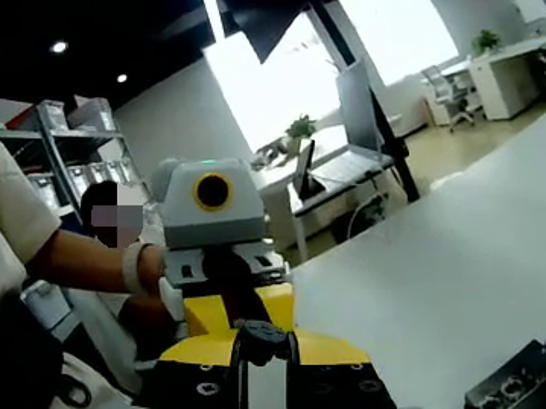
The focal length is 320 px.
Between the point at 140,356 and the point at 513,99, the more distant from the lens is the point at 513,99.
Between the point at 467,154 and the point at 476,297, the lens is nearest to the point at 476,297.
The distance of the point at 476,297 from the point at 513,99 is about 4.2 metres.
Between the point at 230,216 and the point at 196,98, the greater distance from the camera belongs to the point at 196,98.
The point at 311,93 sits 4.4 metres from the camera.
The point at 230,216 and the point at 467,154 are 3.6 metres apart.
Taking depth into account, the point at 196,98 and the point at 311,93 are 1.7 metres apart.
